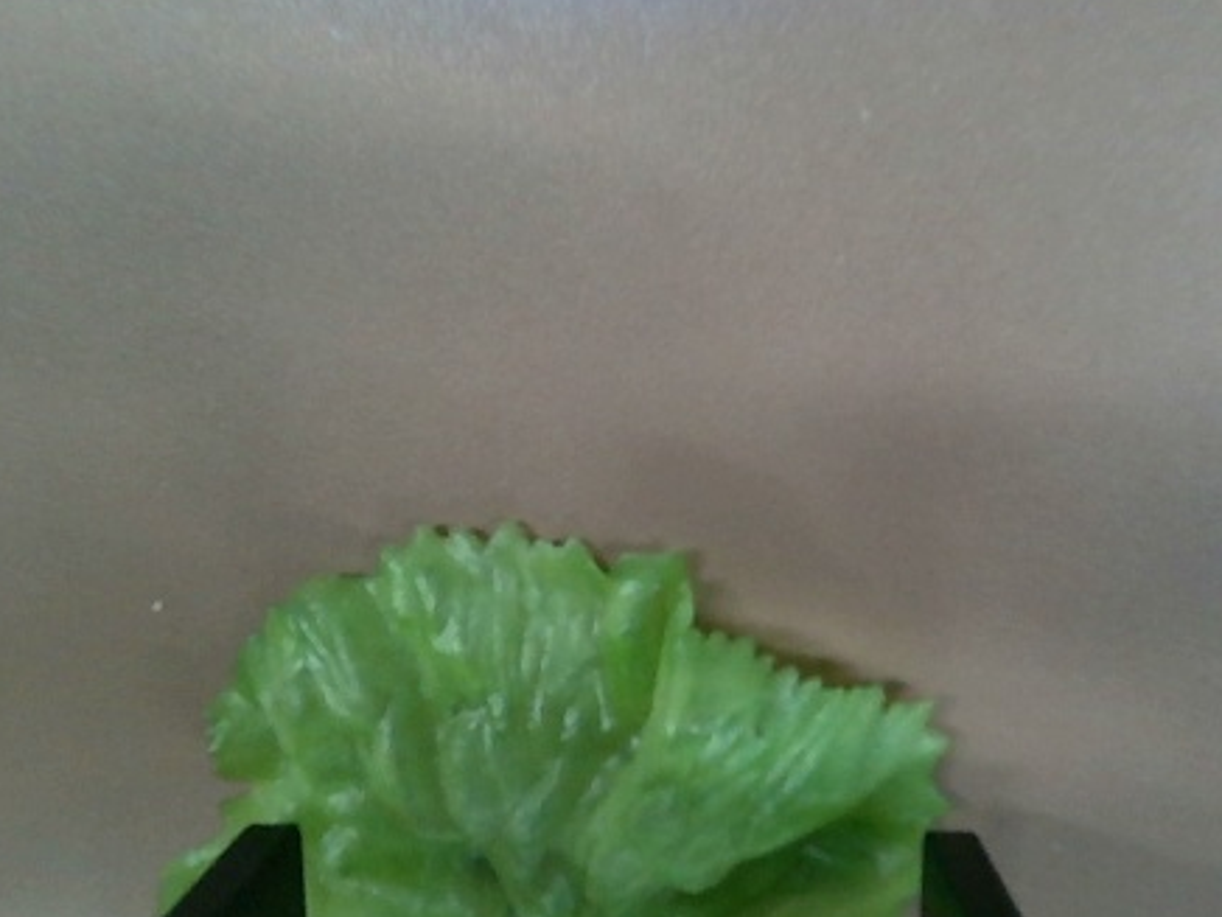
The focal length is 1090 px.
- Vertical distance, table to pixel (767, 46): 0.0 cm
